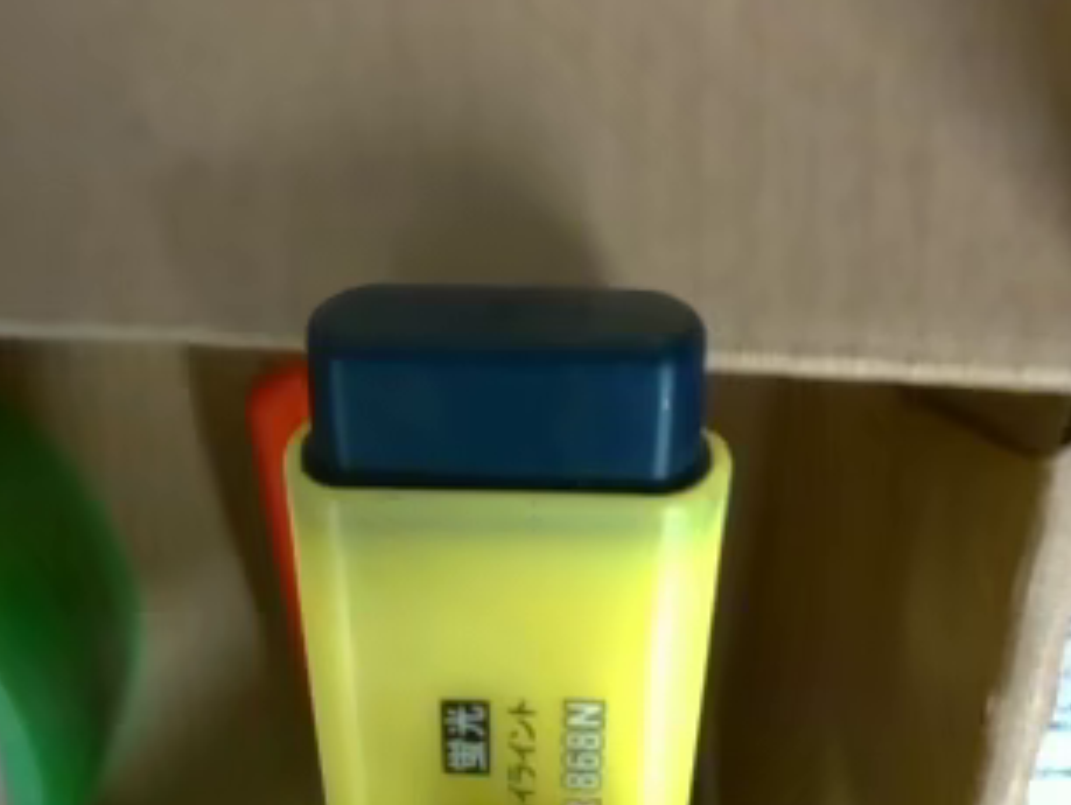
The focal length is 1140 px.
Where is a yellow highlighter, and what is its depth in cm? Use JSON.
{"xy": [505, 463], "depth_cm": 6.6}
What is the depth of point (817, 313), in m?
0.075
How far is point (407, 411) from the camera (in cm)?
6.5
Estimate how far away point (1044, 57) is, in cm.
7.4
